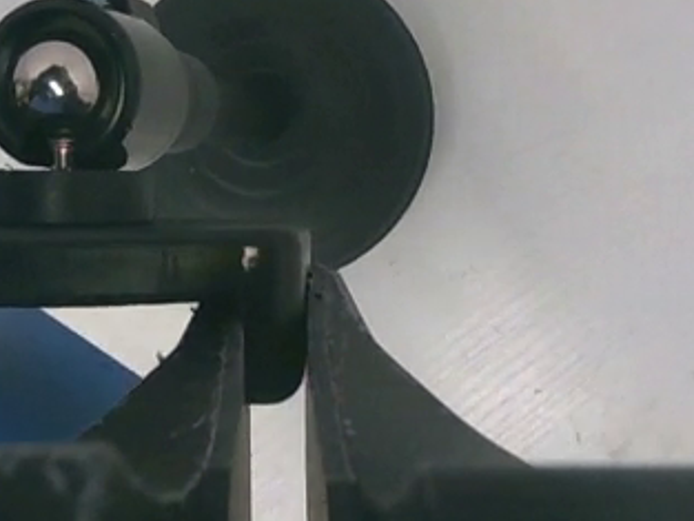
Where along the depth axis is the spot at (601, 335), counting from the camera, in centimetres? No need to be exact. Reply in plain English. Relative to the camera, the spot at (601, 335) sits at a depth of 30cm.
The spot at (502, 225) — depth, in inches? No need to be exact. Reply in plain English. Relative to the camera, the spot at (502, 225) sits at a depth of 12in.
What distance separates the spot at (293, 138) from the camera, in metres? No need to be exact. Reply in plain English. The depth of the spot at (293, 138) is 0.29m.
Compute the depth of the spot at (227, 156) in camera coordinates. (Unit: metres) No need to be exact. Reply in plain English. The spot at (227, 156) sits 0.29m from the camera.
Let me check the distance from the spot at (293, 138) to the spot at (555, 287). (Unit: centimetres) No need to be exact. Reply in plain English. The distance of the spot at (293, 138) from the spot at (555, 287) is about 10cm.
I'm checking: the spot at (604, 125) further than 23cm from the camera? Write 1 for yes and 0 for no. 1
